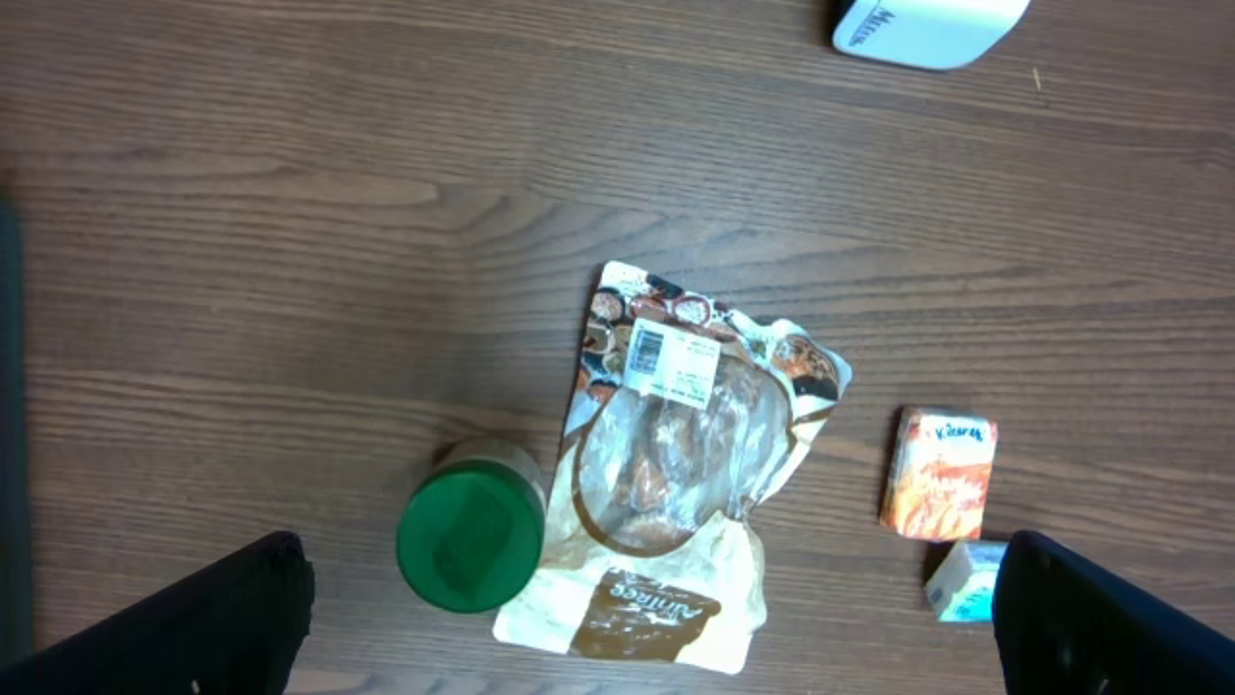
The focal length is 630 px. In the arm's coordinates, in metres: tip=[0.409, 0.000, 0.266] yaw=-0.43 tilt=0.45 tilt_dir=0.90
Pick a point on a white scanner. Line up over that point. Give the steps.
White scanner: pixel (933, 35)
Going straight down, the gripper lands at: (563, 398)
Offset right in the picture: about 0.200 m
Offset up in the picture: about 0.205 m
Picture right, in the arm's axes = (cos(yaw), sin(yaw)) = (cos(-0.43), sin(-0.43)) = (0.909, -0.417)
Picture up, in the arm's axes = (-sin(yaw), cos(yaw)) = (0.417, 0.909)
Move = offset right * picture right + offset up * picture up = 0.200 * (0.909, -0.417) + 0.205 * (0.417, 0.909) = (0.267, 0.103) m
New position = tip + move = (0.409, 0.000) + (0.267, 0.103) = (0.676, 0.103) m
Distance to move = sqrt(0.267^2 + 0.103^2) = 0.286 m
Lined up already (within 0.02 m)? 0.286 >= 0.02, so no
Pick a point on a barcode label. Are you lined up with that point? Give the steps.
Barcode label: pixel (676, 356)
Going straight down, the gripper lands at: (563, 398)
Offset right in the picture: about 0.059 m
Offset up in the picture: about 0.026 m
Picture right, in the arm's axes = (cos(yaw), sin(yaw)) = (cos(-0.43), sin(-0.43)) = (0.909, -0.417)
Picture up, in the arm's axes = (-sin(yaw), cos(yaw)) = (0.417, 0.909)
Move = offset right * picture right + offset up * picture up = 0.059 * (0.909, -0.417) + 0.026 * (0.417, 0.909) = (0.064, -0.001) m
New position = tip + move = (0.409, 0.000) + (0.064, -0.001) = (0.473, -0.001) m
Distance to move = sqrt(0.064^2 + (-0.001)^2) = 0.064 m
Lined up (within 0.02 m)? 0.064 >= 0.02, so no
